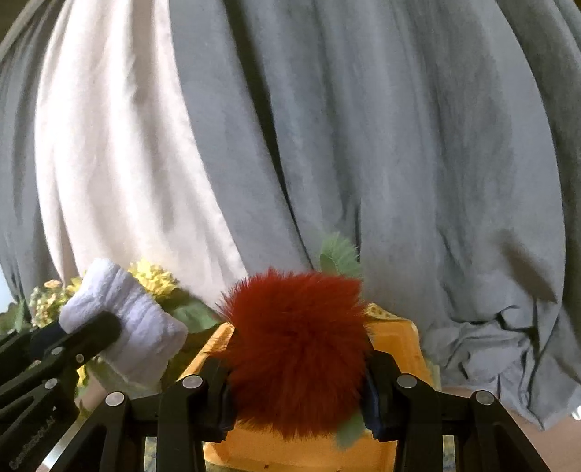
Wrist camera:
**Pixel (138,351) vs pixel (120,111): is the first one nearer the camera?**
Yes

**Estimate the distance that separates pixel (290,222) and pixel (334,175). A rough figure will do.**
~0.09 metres

**How far is pixel (239,186) from me, looking through this camera? A rough figure will do.**
It's 0.37 metres away.

**How far does the camera sit from pixel (321,41)? A rough figure will do.**
Estimated at 0.30 metres.

**Please report the distance between the lens and pixel (334,175). A rough figure will do.**
Close to 0.35 metres.

